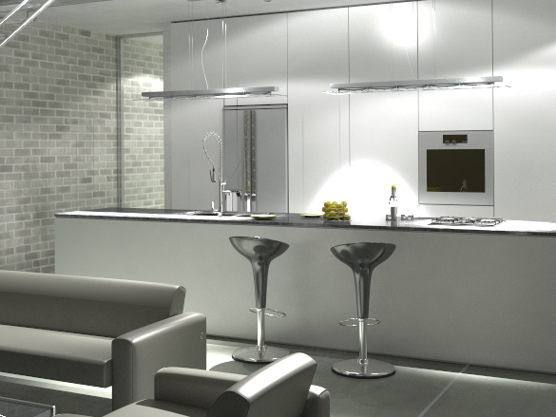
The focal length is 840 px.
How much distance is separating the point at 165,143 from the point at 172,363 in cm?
474

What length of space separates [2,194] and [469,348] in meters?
5.00

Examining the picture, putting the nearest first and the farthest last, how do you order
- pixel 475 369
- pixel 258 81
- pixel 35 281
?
pixel 35 281 < pixel 475 369 < pixel 258 81

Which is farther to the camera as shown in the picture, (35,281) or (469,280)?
(469,280)

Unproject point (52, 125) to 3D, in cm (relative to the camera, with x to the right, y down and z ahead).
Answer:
(-253, -93, 931)

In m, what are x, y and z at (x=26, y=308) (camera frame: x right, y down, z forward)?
(-1.71, 0.68, 5.69)

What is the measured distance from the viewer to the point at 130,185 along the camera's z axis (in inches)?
410

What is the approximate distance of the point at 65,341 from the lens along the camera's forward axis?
5.09 m

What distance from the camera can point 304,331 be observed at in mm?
6748

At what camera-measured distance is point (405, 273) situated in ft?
20.9

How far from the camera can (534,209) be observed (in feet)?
25.6

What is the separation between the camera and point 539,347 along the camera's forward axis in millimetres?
6019

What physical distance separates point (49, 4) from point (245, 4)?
74.9 inches

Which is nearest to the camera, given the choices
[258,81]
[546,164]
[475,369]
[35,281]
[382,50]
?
[35,281]

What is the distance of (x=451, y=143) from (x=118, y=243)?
3254 millimetres

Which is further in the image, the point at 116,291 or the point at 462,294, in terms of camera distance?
the point at 462,294

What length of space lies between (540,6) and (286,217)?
118 inches

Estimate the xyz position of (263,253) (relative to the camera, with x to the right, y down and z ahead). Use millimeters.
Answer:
(-107, 324, 6221)

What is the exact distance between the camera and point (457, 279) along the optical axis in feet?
20.4

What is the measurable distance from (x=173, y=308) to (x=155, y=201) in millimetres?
5110

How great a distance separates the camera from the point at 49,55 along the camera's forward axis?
9.21 metres

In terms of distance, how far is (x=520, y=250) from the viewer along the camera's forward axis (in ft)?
19.8
